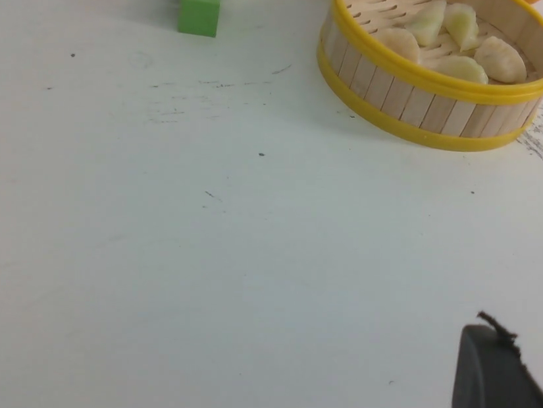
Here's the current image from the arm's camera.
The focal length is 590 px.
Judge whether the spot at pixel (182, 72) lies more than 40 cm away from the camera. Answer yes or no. yes
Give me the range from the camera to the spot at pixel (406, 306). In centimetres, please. 39.4 cm
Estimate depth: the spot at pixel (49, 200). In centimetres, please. 39.8 cm
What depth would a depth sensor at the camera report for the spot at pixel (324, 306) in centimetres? 38.1 cm
